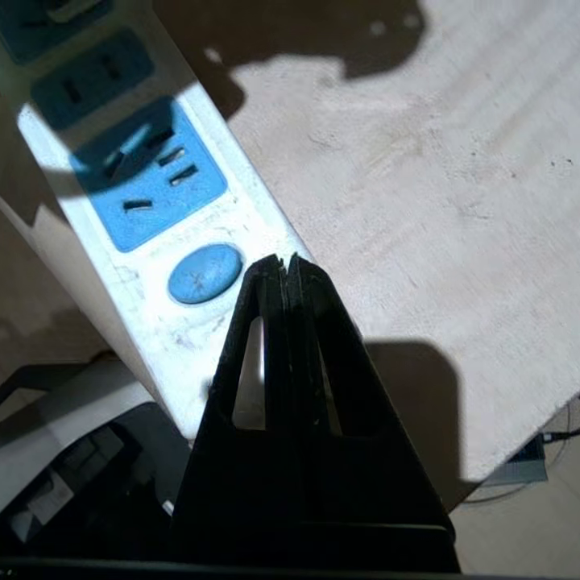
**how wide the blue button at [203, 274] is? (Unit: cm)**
1.2 cm.

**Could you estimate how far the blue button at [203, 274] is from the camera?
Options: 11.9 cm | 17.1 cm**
11.9 cm

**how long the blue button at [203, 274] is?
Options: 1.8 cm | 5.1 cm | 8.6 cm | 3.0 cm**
1.8 cm

